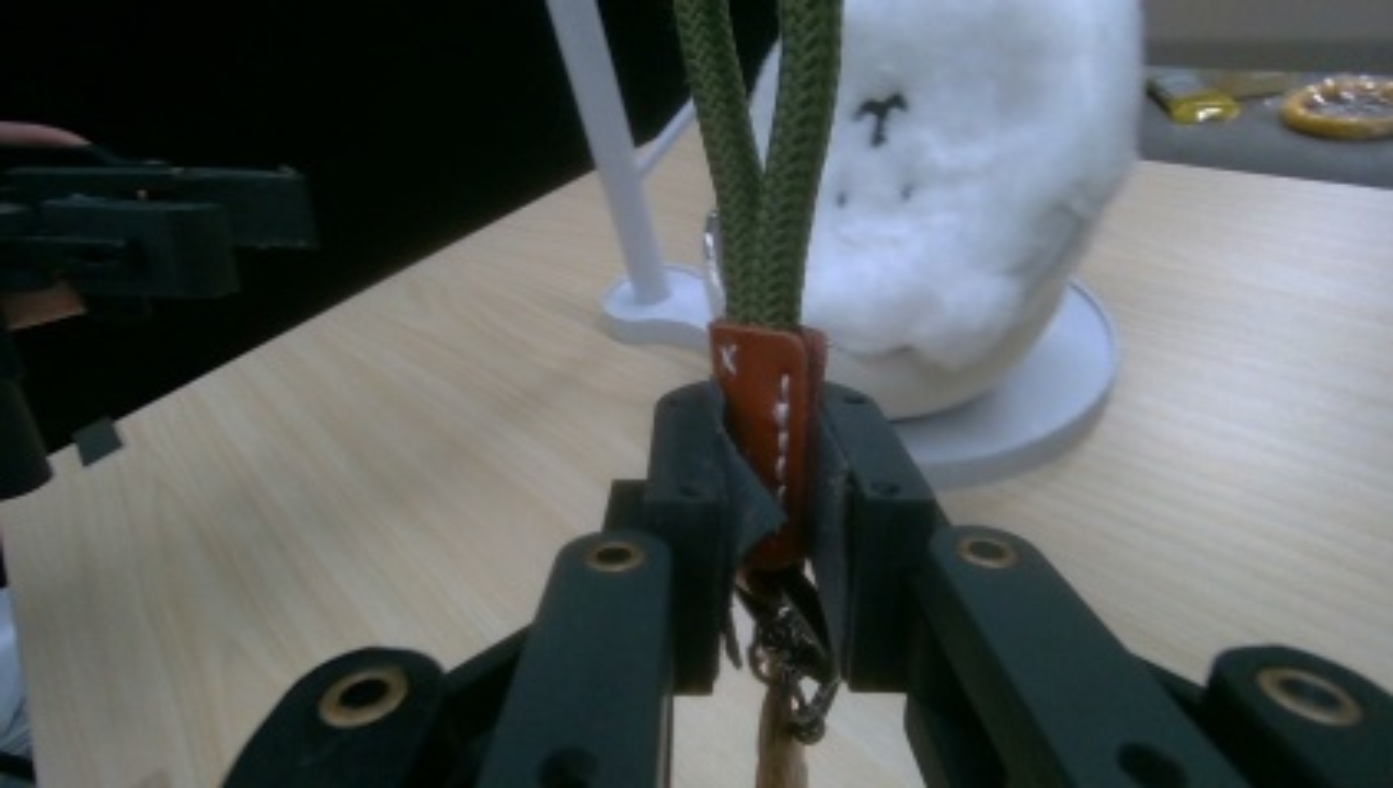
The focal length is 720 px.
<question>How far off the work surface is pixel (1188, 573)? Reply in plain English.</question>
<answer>Its height is 0.0 centimeters.</answer>
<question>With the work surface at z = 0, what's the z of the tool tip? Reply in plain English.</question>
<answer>The tips are 13.6 centimeters up.</answer>
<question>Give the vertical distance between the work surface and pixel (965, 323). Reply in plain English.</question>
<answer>It's 9.6 centimeters up.</answer>
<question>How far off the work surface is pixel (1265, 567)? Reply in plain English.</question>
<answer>Its height is 0.0 centimeters.</answer>
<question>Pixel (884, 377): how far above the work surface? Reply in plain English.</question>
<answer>Its height is 5.8 centimeters.</answer>
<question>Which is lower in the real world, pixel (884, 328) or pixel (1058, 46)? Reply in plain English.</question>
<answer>It's pixel (884, 328).</answer>
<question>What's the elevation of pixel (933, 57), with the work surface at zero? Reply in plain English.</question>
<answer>Its height is 14.5 centimeters.</answer>
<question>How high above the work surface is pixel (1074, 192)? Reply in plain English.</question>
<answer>Its height is 12.2 centimeters.</answer>
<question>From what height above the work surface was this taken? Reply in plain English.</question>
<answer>It's 21.2 centimeters up.</answer>
